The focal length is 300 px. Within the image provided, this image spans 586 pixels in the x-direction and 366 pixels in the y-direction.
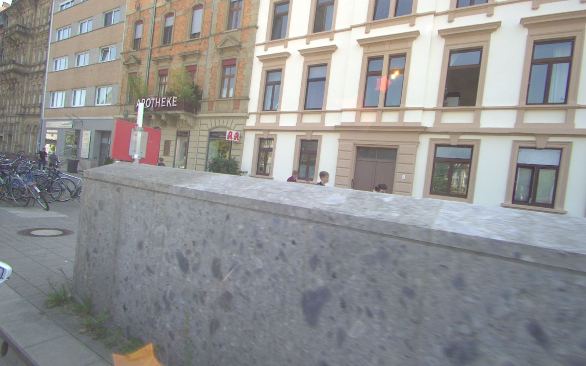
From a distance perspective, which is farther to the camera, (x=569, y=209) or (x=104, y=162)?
(x=104, y=162)

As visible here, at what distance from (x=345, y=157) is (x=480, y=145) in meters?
5.04

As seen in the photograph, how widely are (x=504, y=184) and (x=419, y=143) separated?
316 cm

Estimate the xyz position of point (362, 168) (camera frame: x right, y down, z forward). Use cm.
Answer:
(297, -98, 1323)

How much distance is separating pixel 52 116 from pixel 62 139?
10.3 feet

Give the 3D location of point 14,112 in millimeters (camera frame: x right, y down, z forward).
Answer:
(-31106, -8424, 33447)

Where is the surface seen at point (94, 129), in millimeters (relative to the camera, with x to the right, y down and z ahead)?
(-16390, -4904, 24742)

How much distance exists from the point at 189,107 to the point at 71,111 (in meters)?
16.5

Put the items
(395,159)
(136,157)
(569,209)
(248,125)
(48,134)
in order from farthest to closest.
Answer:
(48,134)
(248,125)
(395,159)
(569,209)
(136,157)

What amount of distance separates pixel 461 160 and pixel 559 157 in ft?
9.39

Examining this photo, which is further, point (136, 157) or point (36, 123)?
point (36, 123)

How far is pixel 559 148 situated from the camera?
9758 mm

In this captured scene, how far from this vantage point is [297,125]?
1470 cm

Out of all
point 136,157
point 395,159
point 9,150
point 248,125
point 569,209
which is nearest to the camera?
point 136,157

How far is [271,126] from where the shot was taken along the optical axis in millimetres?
15363

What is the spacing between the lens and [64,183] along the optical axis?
8648mm

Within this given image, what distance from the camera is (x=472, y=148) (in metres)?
11.1

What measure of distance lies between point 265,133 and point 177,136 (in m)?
6.88

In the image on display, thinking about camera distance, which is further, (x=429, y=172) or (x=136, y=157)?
(x=429, y=172)

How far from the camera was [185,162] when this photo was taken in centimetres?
1979

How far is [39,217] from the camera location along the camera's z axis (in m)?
6.74

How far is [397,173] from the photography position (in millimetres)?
12056

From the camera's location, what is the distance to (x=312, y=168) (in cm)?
1449
